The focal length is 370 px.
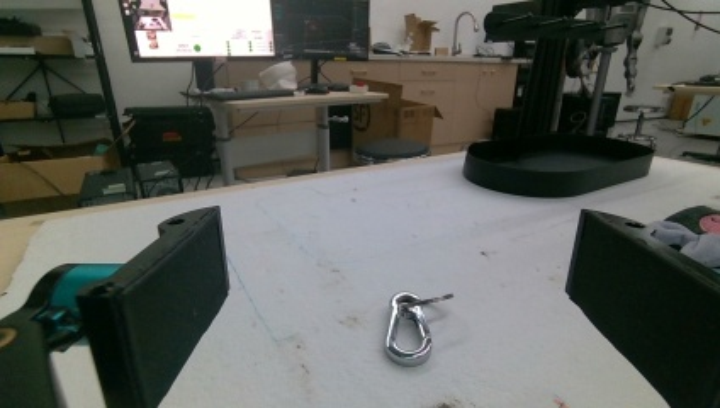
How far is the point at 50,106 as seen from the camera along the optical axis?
2.445 m

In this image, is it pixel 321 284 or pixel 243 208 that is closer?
pixel 321 284

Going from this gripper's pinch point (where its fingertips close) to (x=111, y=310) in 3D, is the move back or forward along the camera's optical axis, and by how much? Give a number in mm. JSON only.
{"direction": "back", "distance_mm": 61}

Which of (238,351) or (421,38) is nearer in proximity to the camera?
(238,351)

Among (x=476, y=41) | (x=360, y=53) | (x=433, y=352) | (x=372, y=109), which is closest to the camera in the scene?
(x=433, y=352)

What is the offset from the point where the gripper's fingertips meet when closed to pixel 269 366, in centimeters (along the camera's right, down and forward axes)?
(-5.4, 7.2, 6.5)

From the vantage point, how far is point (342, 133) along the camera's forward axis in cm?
259.0

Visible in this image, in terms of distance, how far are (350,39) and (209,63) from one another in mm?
749

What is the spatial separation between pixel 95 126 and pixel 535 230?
3.153 metres

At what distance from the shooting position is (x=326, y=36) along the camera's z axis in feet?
6.349

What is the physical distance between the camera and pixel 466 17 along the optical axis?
3.276 m

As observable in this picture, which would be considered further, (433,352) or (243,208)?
(243,208)

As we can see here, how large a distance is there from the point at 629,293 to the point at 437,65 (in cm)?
309.0

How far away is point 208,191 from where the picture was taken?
43.0 centimetres

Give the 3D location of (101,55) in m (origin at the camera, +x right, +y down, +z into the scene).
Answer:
(-1.321, -0.757, 1.861)

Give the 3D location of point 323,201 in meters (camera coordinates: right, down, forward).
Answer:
(-0.039, -0.003, 0.392)

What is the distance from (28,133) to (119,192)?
190.1cm

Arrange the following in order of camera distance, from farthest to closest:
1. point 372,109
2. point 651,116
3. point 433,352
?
1. point 651,116
2. point 372,109
3. point 433,352

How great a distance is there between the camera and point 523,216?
356mm

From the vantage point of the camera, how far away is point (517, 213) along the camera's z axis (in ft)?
1.189

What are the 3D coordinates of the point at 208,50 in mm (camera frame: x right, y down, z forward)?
(-661, -667, 1591)

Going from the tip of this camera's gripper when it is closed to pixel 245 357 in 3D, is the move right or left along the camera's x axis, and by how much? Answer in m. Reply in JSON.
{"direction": "left", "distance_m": 0.067}

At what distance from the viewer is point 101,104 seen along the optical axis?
2.548 metres

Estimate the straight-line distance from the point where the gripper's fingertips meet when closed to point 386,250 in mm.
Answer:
179

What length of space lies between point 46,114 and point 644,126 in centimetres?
521.8

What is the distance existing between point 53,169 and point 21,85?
0.945 metres

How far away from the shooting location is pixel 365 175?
480mm
